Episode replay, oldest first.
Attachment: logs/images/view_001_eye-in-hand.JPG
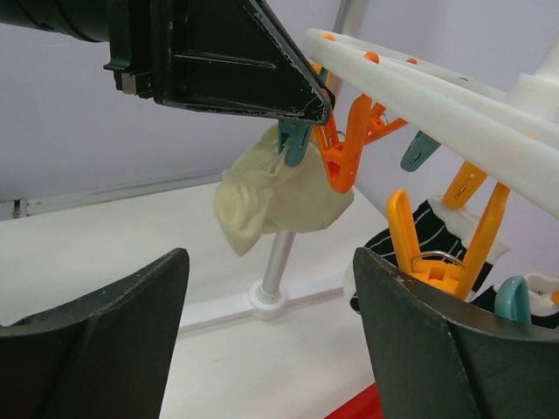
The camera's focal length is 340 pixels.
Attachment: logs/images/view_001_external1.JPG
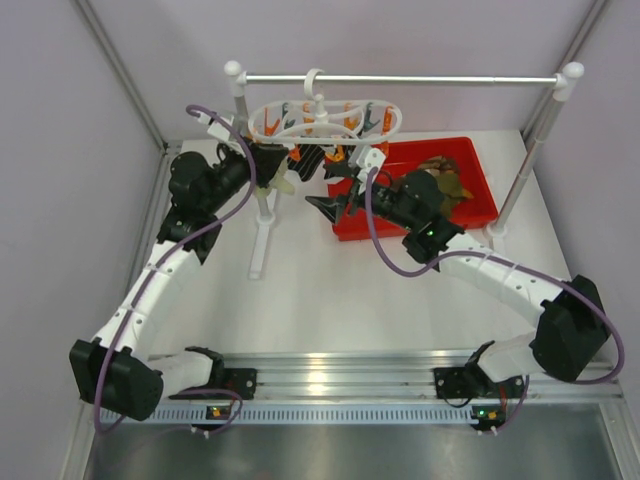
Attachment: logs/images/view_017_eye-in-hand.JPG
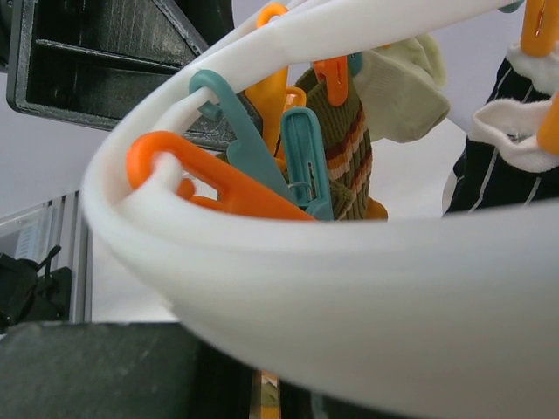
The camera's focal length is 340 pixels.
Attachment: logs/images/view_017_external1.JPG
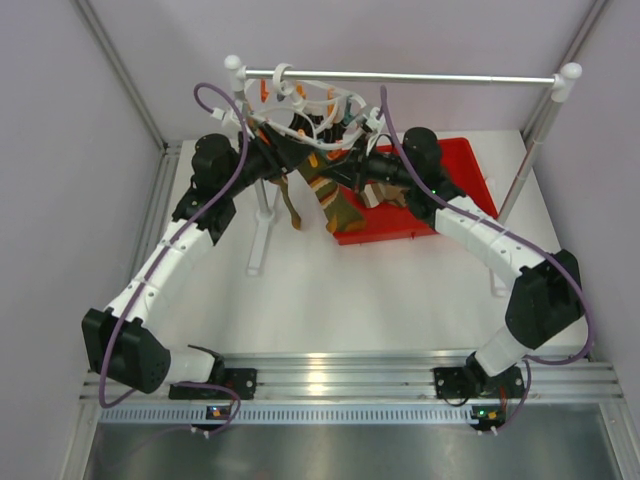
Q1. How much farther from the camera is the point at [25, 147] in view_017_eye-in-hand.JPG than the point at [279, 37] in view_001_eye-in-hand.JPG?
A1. 0.484 metres

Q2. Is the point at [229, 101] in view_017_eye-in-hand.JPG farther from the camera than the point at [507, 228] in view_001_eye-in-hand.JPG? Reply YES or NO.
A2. NO

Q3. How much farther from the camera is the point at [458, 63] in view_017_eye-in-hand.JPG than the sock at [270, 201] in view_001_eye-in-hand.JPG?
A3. 0.348 metres

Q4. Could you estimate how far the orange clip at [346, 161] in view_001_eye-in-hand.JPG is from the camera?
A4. About 0.186 metres

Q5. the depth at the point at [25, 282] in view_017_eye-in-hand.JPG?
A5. About 0.458 metres

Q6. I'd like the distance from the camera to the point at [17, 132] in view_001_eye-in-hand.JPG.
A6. About 0.583 metres

